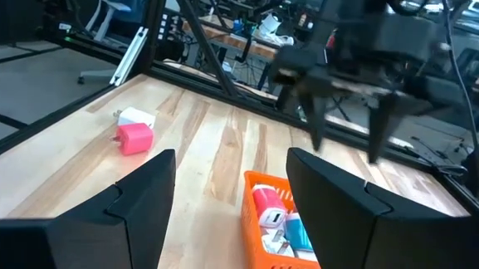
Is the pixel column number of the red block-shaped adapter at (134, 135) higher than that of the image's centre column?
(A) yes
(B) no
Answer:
(B)
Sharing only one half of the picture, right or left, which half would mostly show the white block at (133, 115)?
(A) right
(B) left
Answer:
(B)
